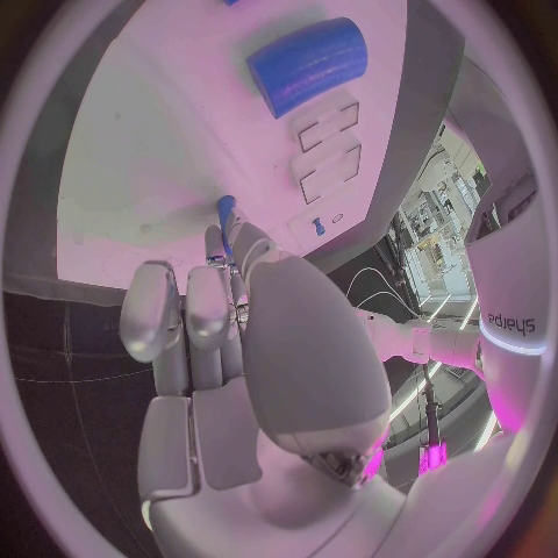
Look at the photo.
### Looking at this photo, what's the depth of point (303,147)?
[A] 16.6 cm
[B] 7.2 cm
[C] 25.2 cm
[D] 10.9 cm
D

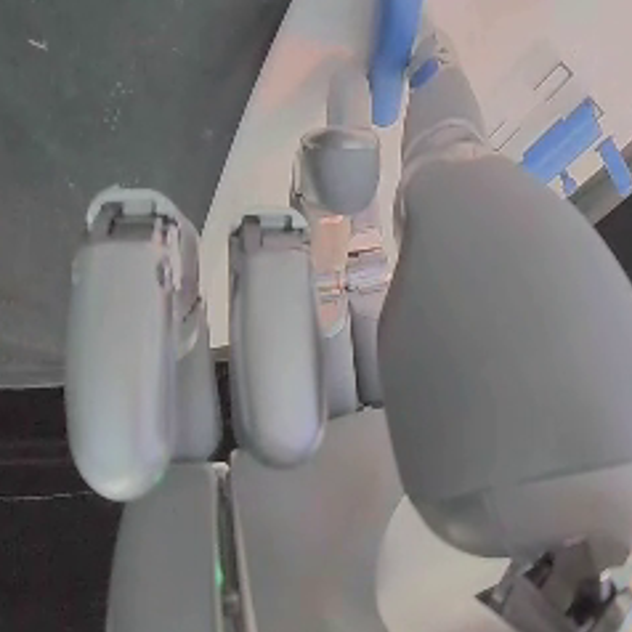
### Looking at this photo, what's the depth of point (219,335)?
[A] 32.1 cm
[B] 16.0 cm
A

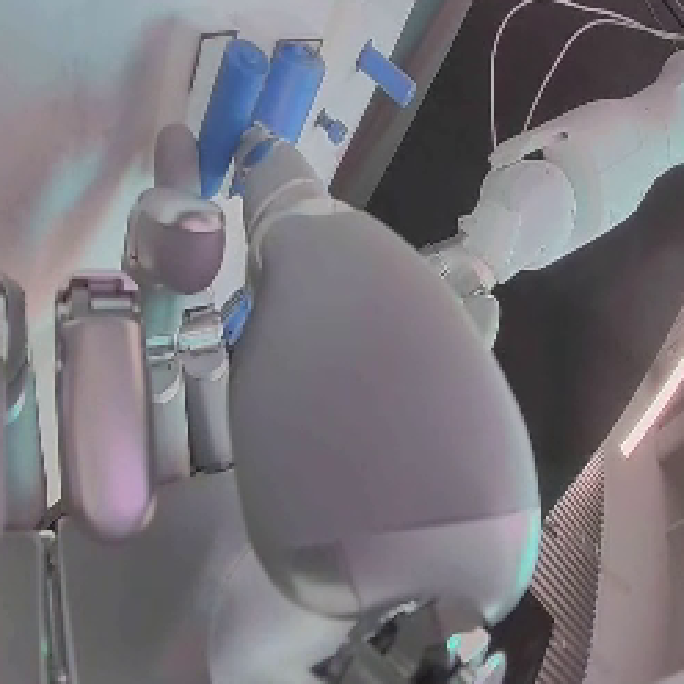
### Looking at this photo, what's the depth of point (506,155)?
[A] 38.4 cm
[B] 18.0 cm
A

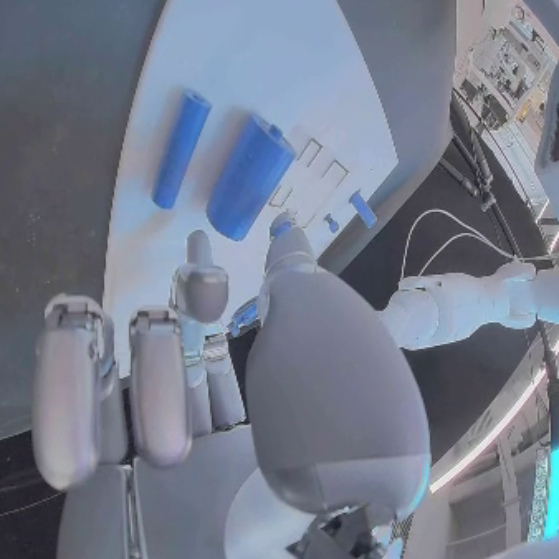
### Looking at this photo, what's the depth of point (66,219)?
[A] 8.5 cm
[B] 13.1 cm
A

